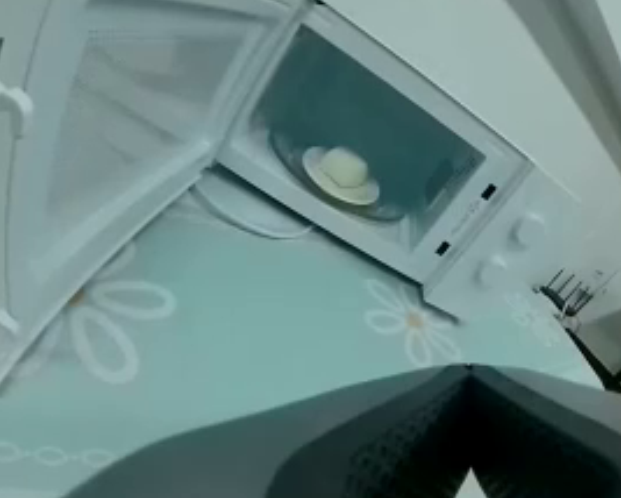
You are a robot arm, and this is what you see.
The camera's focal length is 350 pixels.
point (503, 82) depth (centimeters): 89.6
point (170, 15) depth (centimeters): 19.6
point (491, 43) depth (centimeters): 79.3
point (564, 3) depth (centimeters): 70.9
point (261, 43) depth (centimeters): 36.1
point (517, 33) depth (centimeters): 77.9
